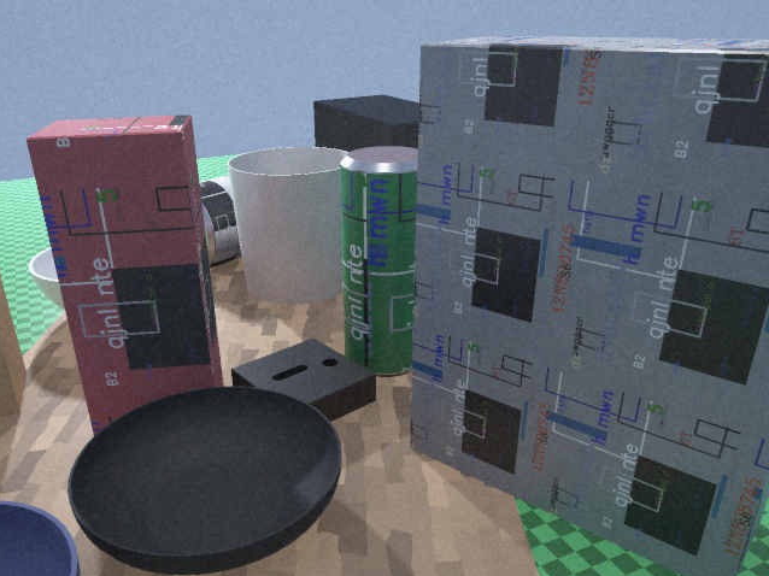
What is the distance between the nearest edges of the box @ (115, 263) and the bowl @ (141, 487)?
Roughly 7 millimeters.
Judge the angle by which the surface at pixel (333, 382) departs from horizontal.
Roughly 0 degrees.
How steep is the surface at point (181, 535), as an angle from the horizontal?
Roughly 0 degrees.
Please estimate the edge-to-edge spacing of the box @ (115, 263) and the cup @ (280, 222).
Roughly 117 millimeters.
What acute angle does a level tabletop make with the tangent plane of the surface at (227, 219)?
Roughly 71 degrees.
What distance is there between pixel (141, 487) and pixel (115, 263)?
Roughly 109 millimeters.
